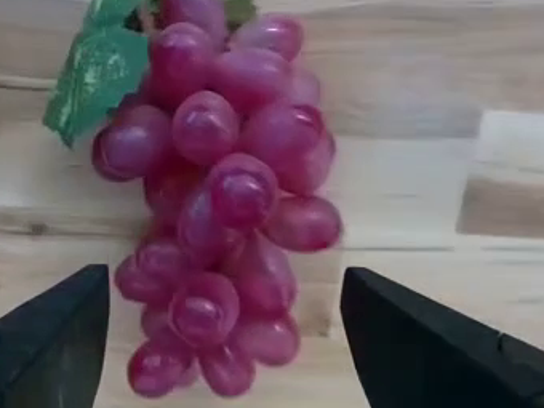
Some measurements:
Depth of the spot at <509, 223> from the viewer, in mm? Roughly 200mm from the viewpoint.
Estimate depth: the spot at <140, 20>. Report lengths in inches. The spot at <140, 20> sits about 5.3in away.
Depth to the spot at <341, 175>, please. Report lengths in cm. Its depth is about 18.5cm.
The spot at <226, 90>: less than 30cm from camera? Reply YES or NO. YES.
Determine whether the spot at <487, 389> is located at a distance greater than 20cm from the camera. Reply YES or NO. NO.
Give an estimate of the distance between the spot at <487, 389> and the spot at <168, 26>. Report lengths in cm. Straight line: 11.3cm.
